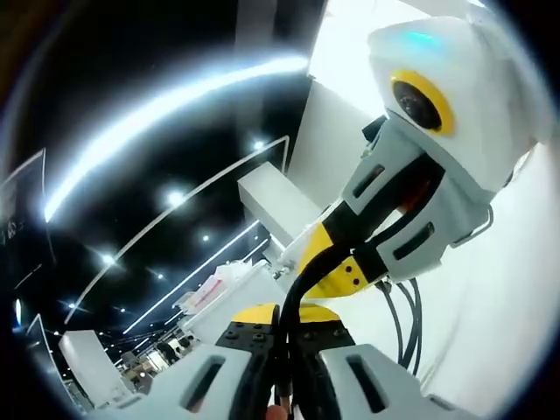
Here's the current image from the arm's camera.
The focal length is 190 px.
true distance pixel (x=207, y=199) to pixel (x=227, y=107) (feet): 5.5
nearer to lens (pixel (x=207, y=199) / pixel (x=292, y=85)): pixel (x=292, y=85)
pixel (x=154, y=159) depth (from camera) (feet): 6.2
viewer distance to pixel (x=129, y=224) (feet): 7.0
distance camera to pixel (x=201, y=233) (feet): 11.9
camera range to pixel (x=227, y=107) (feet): 6.9
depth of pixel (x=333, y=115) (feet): 8.6
